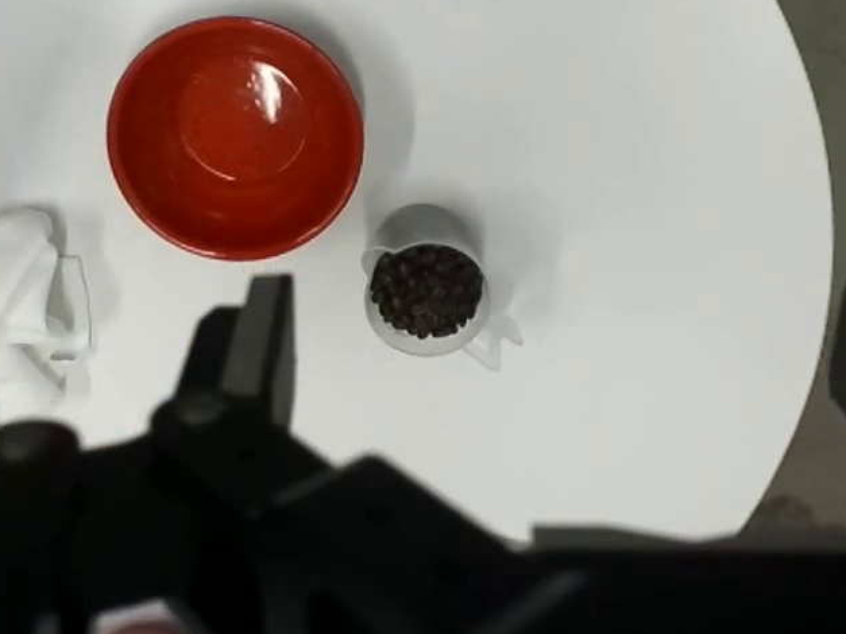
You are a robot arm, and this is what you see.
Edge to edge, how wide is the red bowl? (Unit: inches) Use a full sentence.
To fit around the red bowl, the fingers should spread 6.5 inches.

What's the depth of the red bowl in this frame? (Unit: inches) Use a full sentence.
The camera's distance to the red bowl comes out to 26.9 inches.

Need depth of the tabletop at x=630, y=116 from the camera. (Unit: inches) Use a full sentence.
The estimated depth of the tabletop from the camera is 27.0 inches.

